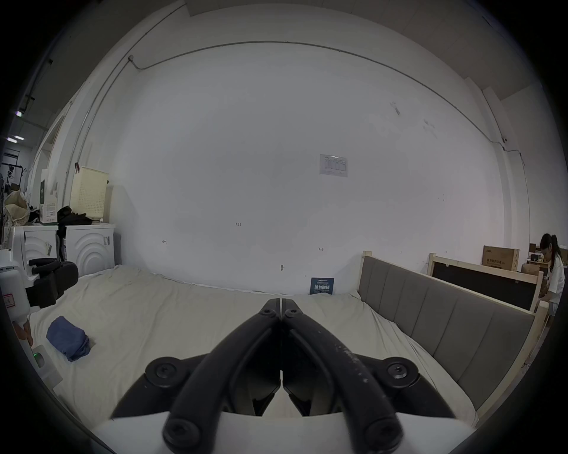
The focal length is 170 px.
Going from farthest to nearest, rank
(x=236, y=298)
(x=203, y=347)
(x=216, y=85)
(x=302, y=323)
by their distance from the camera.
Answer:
1. (x=216, y=85)
2. (x=236, y=298)
3. (x=203, y=347)
4. (x=302, y=323)

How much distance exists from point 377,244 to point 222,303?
3.889 ft

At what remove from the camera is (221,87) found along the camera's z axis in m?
1.124

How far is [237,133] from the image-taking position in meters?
1.147

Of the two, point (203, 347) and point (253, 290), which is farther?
point (253, 290)

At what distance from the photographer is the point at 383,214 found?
1.199 meters

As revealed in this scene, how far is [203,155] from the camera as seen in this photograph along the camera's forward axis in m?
1.140

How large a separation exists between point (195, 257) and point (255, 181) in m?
0.720

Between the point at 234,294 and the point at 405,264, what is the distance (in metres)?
1.405

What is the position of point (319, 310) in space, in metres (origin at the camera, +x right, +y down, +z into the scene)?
(0.197, 0.466, 0.855)

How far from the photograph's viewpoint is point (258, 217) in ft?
3.824

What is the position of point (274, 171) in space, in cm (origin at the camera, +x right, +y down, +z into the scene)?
(-7.0, -40.6, 116.6)

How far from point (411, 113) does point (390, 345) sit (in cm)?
213.1

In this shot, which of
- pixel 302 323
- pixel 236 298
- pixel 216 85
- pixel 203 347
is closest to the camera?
pixel 302 323

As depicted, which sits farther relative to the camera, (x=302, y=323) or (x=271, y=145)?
(x=271, y=145)

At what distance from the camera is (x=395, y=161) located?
1.202 metres

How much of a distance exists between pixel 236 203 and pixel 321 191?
0.616 meters

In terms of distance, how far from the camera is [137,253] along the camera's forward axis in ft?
3.719

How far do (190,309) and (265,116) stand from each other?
4.649ft

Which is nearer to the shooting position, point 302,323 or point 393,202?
point 302,323

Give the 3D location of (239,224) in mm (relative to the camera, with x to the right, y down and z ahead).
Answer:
(-316, -20, 1160)

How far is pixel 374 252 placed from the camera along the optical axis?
1197 mm

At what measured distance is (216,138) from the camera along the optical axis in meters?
1.141
